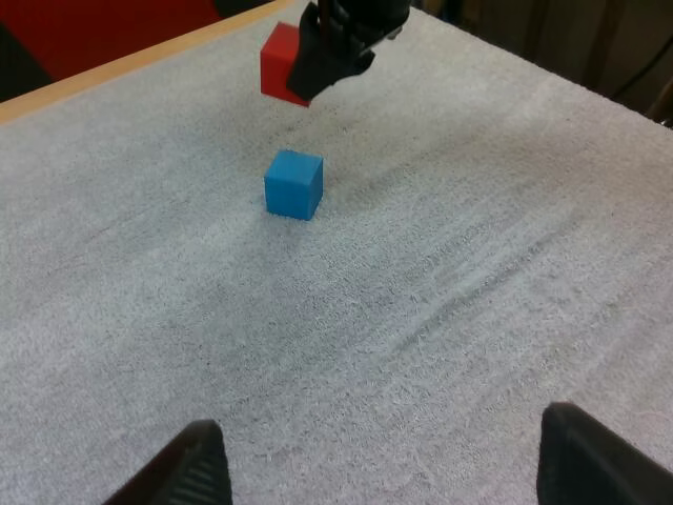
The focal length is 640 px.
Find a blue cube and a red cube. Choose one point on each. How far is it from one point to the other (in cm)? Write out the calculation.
Blue cube: pixel (292, 179), depth ≈ 51.7 cm
Red cube: pixel (281, 47), depth ≈ 44.2 cm
Offset across the image ≈ 8.0 cm
Depth offset = 51.7 - 44.2 = 7.5 cm
Total distance = sqrt(offset across the image^2 + depth offset^2) = sqrt(8.0^2 + 7.5^2) = 11.0 cm
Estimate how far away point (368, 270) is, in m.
0.508
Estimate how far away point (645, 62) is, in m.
1.372
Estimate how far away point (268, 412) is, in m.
0.419
